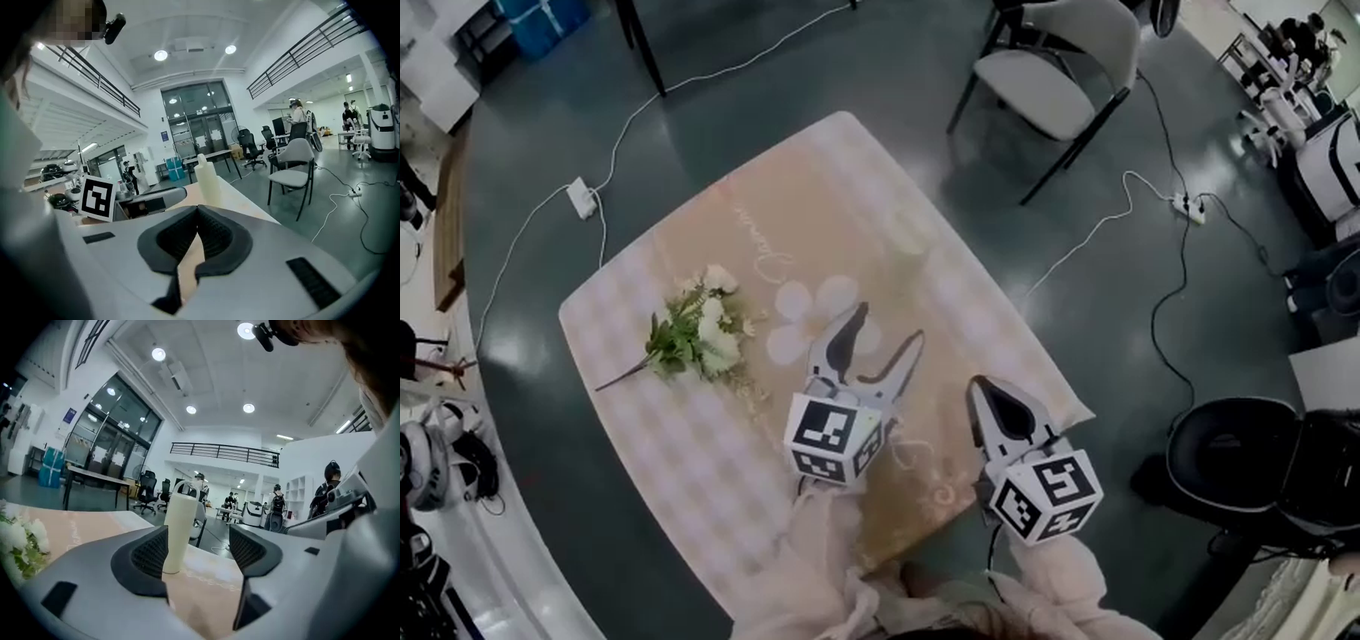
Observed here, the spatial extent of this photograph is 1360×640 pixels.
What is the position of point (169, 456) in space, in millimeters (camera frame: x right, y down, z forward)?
(-1893, -1368, 5536)

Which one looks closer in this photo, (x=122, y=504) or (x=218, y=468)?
(x=122, y=504)

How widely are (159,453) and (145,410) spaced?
93.62 inches

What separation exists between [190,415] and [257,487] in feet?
17.853

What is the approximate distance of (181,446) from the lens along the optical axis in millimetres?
5608

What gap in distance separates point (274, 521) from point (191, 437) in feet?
18.636

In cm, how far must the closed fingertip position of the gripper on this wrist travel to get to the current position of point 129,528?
33.5

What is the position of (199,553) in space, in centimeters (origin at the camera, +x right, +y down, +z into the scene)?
(-0.5, 24.1, 25.8)

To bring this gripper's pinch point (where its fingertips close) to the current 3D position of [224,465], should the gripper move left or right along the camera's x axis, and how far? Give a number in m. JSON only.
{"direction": "right", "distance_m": 1.126}

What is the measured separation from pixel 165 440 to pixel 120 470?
3.030 meters

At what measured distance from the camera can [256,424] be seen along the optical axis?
4.374 meters

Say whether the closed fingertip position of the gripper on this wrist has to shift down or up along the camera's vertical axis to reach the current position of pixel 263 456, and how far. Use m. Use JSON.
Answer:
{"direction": "up", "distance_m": 1.141}

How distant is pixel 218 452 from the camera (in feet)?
15.512

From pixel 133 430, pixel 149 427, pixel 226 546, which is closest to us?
pixel 226 546

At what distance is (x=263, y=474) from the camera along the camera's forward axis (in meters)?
3.696

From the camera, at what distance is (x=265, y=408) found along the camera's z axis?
142.51 inches

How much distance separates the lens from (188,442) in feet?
17.713

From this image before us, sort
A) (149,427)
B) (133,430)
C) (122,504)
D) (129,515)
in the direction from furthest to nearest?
(149,427) > (133,430) > (122,504) > (129,515)

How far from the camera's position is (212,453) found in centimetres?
484.3

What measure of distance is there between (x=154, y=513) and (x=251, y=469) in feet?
13.622

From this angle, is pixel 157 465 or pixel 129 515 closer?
pixel 129 515

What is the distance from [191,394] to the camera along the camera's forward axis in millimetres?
3922

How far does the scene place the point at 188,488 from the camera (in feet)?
10.674

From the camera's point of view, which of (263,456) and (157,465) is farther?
(157,465)

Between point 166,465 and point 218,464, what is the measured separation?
3.289m

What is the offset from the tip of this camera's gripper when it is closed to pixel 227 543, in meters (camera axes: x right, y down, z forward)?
(0.568, 1.339, 1.675)

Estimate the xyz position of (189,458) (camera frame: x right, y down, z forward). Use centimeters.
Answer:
(-60.1, -115.6, 507.0)
